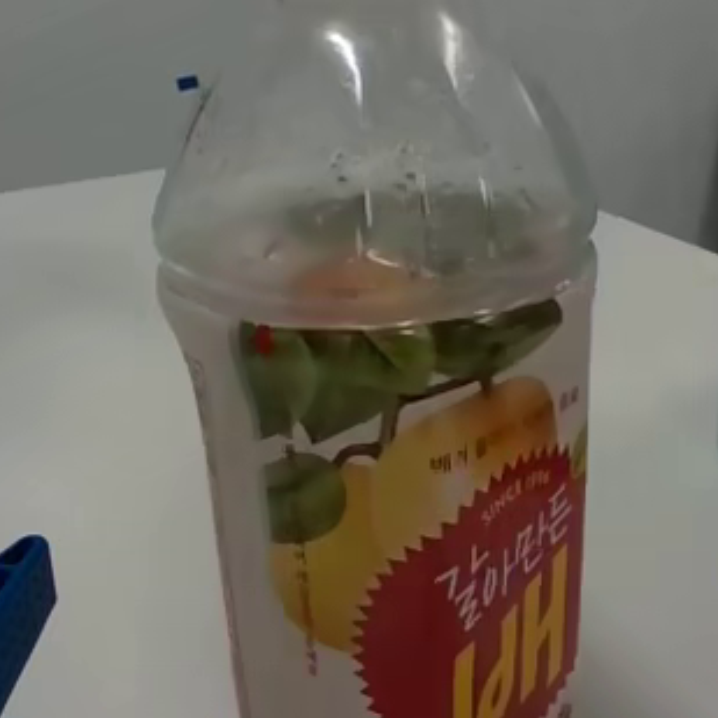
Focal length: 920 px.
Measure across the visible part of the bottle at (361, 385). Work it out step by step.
True size ≈ 6.0 cm
Edge pixels: (194, 385), (589, 385)
Size in the image = 589 − 194 = 395 px
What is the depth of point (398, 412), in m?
0.119
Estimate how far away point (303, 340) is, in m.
0.117
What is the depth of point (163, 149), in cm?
130.9
